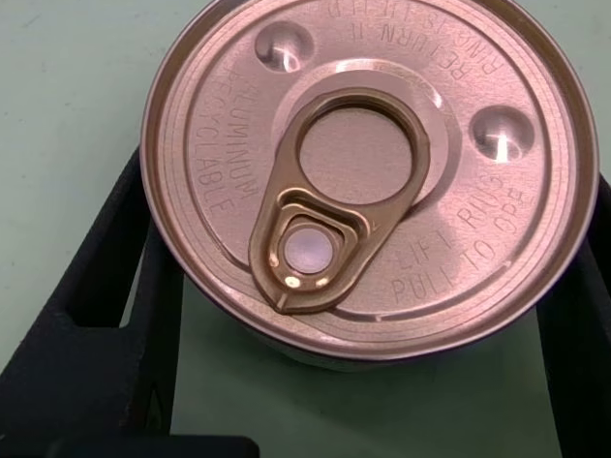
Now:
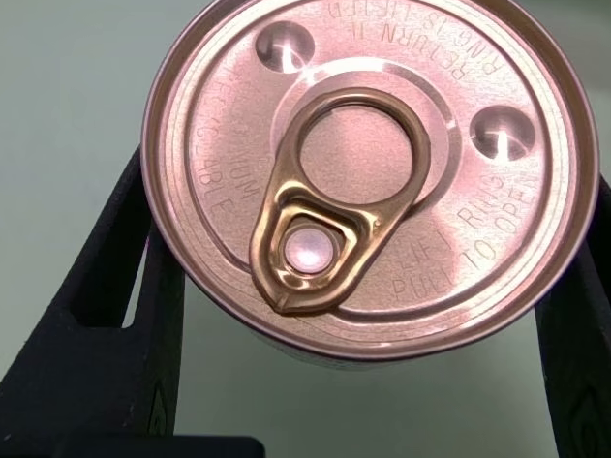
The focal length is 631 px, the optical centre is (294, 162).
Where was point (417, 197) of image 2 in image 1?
moved
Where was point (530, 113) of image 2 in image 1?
moved
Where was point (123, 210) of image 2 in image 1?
on the gripper
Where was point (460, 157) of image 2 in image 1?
moved
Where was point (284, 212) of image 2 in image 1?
moved
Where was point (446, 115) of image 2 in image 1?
moved
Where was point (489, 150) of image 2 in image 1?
moved
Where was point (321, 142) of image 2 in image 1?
moved
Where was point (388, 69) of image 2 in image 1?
moved
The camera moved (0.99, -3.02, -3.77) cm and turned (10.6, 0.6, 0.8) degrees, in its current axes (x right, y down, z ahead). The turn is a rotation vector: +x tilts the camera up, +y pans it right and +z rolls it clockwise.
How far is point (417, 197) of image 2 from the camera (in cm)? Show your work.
In image 1: it moved, so can't triangulate
Depth by eye ≈ 9.1 cm
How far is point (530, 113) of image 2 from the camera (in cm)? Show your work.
In image 1: it moved, so can't triangulate
Depth by eye ≈ 9.6 cm
